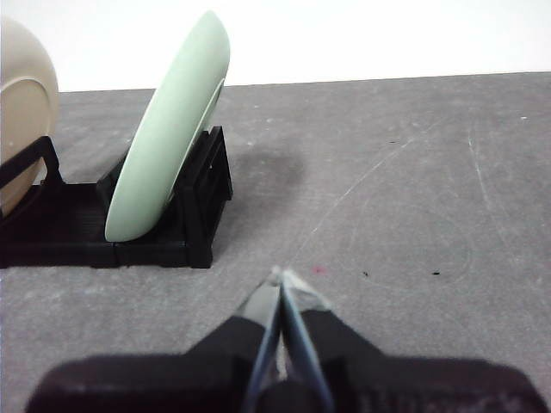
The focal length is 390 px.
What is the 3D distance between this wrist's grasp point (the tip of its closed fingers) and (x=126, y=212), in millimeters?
158

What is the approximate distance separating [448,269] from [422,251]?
0.026m

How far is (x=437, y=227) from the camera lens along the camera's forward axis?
0.343 meters

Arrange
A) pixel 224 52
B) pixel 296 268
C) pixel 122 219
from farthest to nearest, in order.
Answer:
1. pixel 296 268
2. pixel 224 52
3. pixel 122 219

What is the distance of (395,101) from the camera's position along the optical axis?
61.7 cm

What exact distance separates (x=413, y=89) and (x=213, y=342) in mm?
660

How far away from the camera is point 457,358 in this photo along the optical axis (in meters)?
0.237

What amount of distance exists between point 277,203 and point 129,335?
186mm

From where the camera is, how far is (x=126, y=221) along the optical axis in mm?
262

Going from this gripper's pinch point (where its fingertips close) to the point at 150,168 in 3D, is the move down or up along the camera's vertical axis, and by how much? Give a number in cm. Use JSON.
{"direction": "up", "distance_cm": 4.9}

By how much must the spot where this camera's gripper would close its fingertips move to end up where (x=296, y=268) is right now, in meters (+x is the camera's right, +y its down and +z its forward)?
(0.012, 0.025, 0.181)

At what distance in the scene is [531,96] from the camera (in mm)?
588

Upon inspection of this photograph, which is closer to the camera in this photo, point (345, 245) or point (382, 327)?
point (382, 327)

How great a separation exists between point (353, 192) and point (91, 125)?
1.471ft

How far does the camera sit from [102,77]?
765 millimetres

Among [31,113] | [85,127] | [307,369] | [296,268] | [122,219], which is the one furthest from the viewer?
[85,127]

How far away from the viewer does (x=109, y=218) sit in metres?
0.259

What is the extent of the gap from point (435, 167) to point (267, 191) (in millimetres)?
188

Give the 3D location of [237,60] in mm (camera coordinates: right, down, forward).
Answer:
(-84, -270, 726)

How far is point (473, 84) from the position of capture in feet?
2.154

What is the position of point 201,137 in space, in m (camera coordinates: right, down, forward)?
(-0.069, -0.059, 0.335)

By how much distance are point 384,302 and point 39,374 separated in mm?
232

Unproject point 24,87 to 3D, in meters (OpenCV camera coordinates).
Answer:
(-0.211, -0.097, 0.319)

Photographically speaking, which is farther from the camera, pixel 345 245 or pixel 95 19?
pixel 95 19

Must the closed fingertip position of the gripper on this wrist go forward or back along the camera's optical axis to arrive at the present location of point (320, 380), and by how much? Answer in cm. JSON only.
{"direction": "back", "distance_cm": 5.9}

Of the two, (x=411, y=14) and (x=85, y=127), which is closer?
(x=85, y=127)

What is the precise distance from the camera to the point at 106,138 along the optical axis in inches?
22.54
